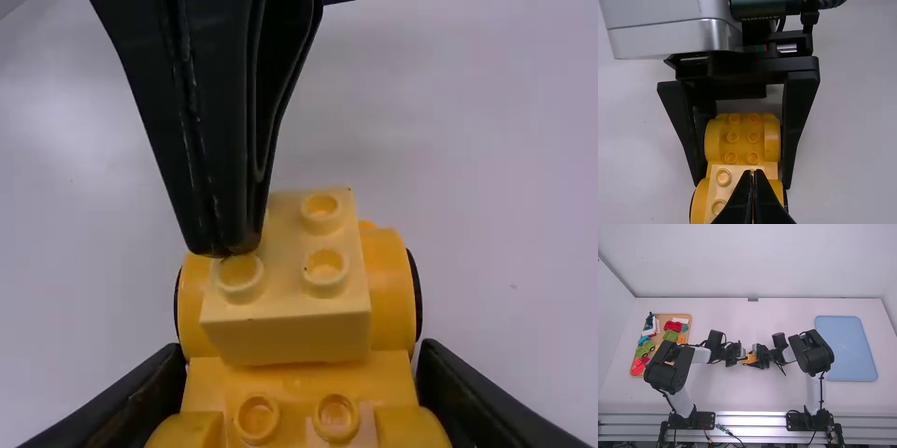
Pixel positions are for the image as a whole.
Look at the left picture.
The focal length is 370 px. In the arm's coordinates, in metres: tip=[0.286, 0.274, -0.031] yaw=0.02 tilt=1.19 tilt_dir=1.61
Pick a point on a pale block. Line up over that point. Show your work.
Pale block: at (291, 326)
Spot straight below the gripper: (302, 362)
Gap right in the image ≈ -0.001 m
Gap up in the image ≈ -0.004 m
Image right, in the arm's axes = (cos(yaw), sin(yaw)) = (cos(0.02), sin(0.02)) = (1.000, 0.020)
Image up, in the arm's axes = (-sin(yaw), cos(yaw)) = (-0.020, 1.000)
Move = gap right × image right + gap up × image up = -0.001 × (1.000, 0.020) + (-0.004) × (-0.020, 1.000) = (-0.001, -0.004) m
Target = tip + move = (0.286, 0.274) + (-0.001, -0.004) = (0.285, 0.270) m
Length of the move = √((-0.001)² + (-0.004)²) = 0.004 m
Lined up already (within 0.02 m)? 0.004 < 0.02, so yes
